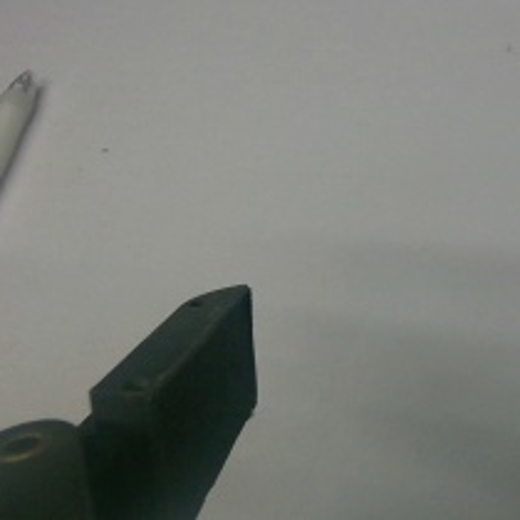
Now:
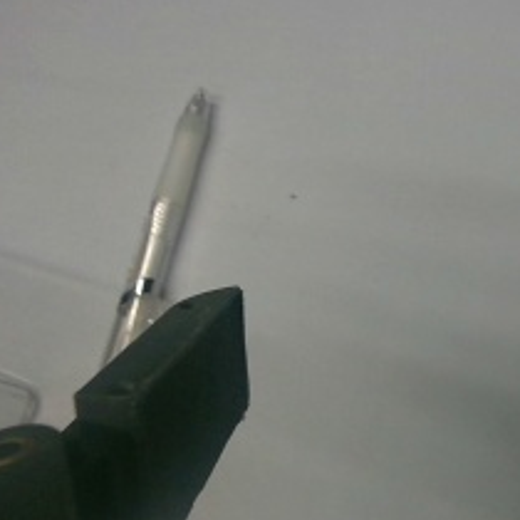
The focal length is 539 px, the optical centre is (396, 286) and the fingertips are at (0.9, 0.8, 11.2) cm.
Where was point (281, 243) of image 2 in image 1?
[90, 190]
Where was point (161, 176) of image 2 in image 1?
out of view
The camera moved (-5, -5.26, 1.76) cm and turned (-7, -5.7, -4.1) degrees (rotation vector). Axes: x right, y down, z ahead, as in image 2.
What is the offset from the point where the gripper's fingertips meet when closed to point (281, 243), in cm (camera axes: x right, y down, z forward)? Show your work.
Same point in image 1: (90, 190)
Lens distortion: small
With the camera's turn undone = (90, 190) rotated by (7, 5.7, 4.1) degrees = (159, 107)
Parallax in y = 107 - 243 = -136 px
Pixels from centre = 107 - 286 = -179 px
Depth = (focal length * move down - pixels from centre * move ahead) / parallax = (539 * (-5.26) - (-179) * 1.76) / (-136) = (-2835.14 - (-315.04)) / (-136) = -2520.1 / (-136) = 18.5 cm
Right of the camera = (x - centre x) * depth / focal length = (281 - 396) * 18.5 / 539 = -3.9 cm
Down from the camera = (y - centre y) * depth / focal length = (243 - 286) * 18.5 / 539 = -1.5 cm
Offset = (right, down, depth) - fingertips = (-3.9, -1.5, 18.5) - (0.9, 0.8, 11.2) = (-4.8, -2.3, 7.3) cm
Between the fingers? no
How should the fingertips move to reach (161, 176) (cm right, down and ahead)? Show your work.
Same point in image 1: out of view, so can't triangulate
Depth: about 19.6 cm
Right of the camera = (x - centre x) * depth / focal length = (161 - 396) * 19.6 / 539 = -8.5 cm
Down from the camera = (y - centre y) * depth / focal length = (176 - 286) * 19.6 / 539 = -4.0 cm
Offset = (right, down, depth) - fingertips = (-8.5, -4.0, 19.6) - (0.9, 0.8, 11.2) = (-9.4, -4.8, 8.4) cm
Between the fingers? no
